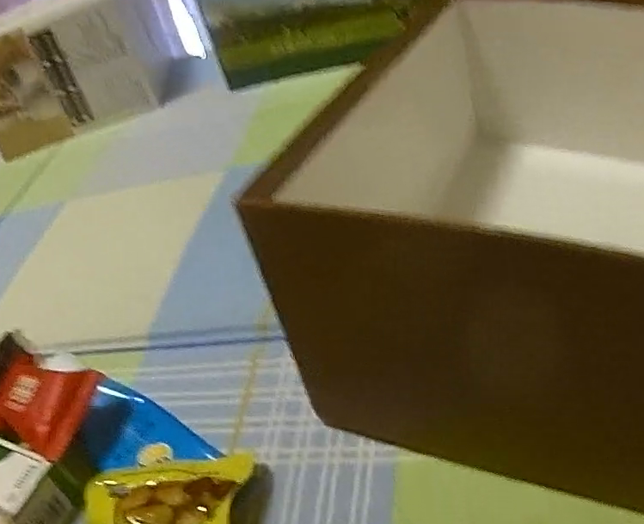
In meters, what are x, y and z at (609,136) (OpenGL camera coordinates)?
(0.181, 0.086, -0.378)

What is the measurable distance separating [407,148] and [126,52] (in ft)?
1.191

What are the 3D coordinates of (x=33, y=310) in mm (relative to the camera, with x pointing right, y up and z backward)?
(-195, -27, -407)

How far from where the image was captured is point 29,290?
1.401 ft

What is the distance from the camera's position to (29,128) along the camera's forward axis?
60.4 cm

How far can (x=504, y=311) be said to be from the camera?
0.596ft

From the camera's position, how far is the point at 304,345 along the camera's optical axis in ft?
0.801

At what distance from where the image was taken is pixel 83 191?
1.703 ft

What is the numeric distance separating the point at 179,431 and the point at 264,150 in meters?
0.264

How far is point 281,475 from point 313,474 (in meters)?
0.014

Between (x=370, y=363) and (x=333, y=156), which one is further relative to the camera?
(x=333, y=156)

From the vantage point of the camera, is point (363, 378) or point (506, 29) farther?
point (506, 29)

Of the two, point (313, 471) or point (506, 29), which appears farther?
point (506, 29)

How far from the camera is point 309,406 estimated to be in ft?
0.956

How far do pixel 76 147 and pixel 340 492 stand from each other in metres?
0.474

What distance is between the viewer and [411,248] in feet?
0.605

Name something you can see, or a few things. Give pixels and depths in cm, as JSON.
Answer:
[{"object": "brown box", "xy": [588, 357], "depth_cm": 17.6}]

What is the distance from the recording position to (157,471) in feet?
0.858
